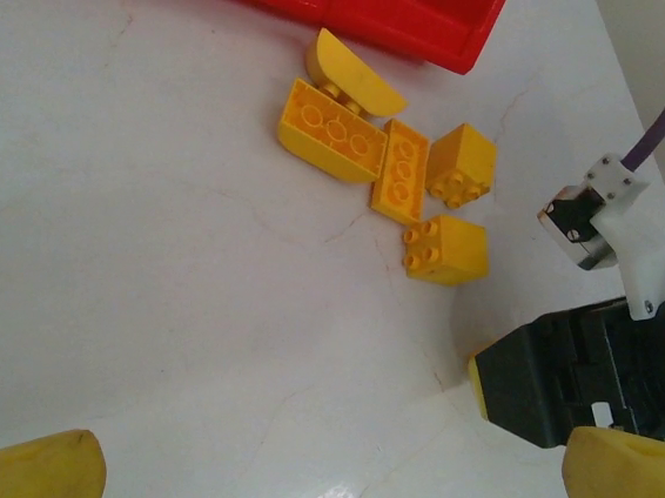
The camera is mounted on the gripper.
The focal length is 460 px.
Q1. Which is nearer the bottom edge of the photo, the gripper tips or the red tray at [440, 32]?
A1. The gripper tips are nearer the bottom of the photo than the red tray at [440, 32].

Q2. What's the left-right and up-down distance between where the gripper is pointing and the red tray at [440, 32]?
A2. It needs 7.1 cm to the right and 8.9 cm up.

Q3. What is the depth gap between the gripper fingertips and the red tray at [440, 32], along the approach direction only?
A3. Estimated 26.9 cm.

